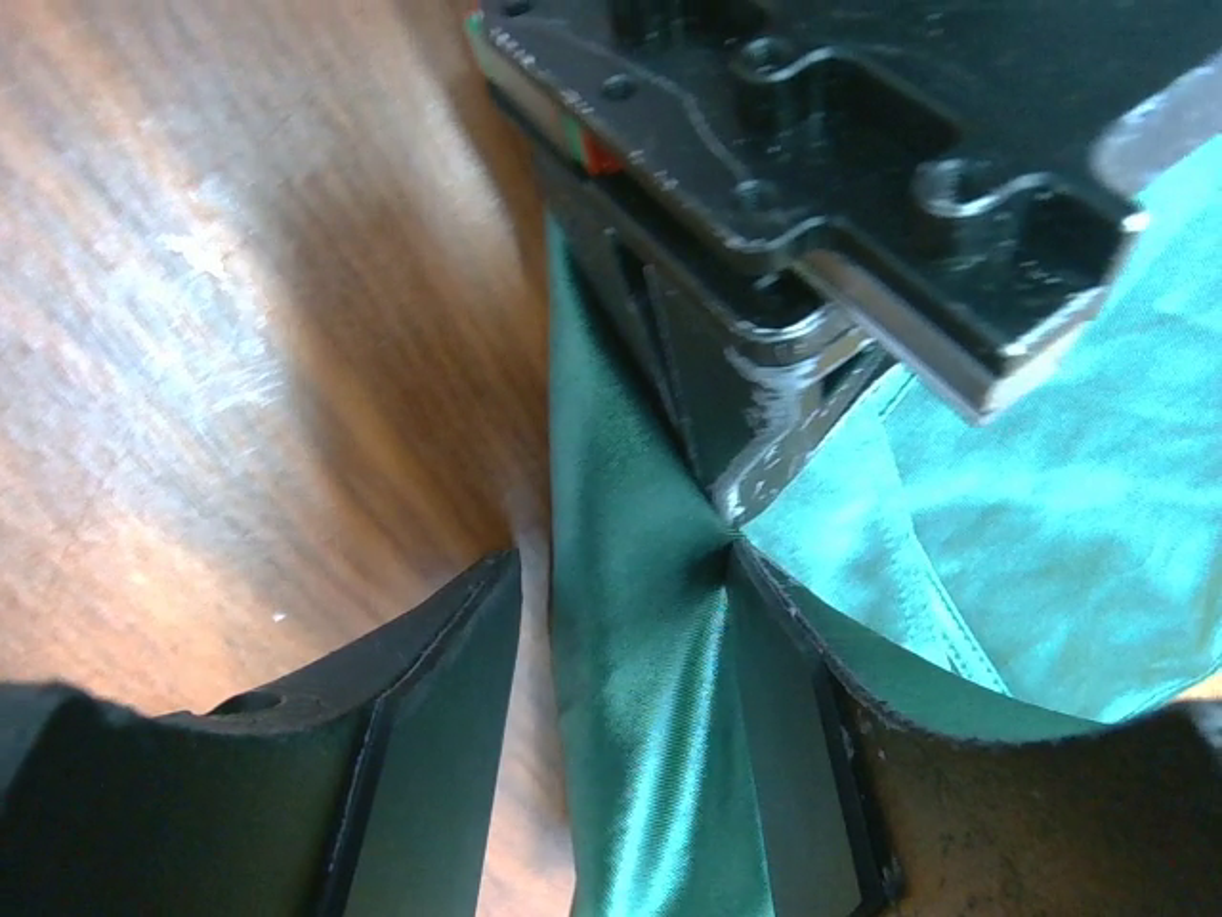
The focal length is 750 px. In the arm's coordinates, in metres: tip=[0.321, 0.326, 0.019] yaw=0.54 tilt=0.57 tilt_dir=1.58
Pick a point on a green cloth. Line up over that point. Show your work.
Green cloth: pixel (875, 526)
Going straight down, the gripper lands at: (619, 560)
Offset right in the image ~ 0.064 m
Offset up in the image ~ -0.006 m, ignoring height (the point only appears above the landing spot because of the viewpoint)
Image right, in the arm's axes = (cos(yaw), sin(yaw)) = (cos(0.54), sin(0.54)) = (0.858, 0.514)
Image up, in the arm's axes = (-sin(yaw), cos(yaw)) = (-0.514, 0.858)
Move = offset right * image right + offset up * image up = 0.064 * (0.858, 0.514) + (-0.006) * (-0.514, 0.858) = (0.058, 0.028) m
Target = tip + move = (0.321, 0.326) + (0.058, 0.028) = (0.379, 0.354) m
Length of the move = sqrt(0.058**2 + 0.028**2) = 0.064 m
Already lined up (within 0.02 m)? 0.064 >= 0.02, so no
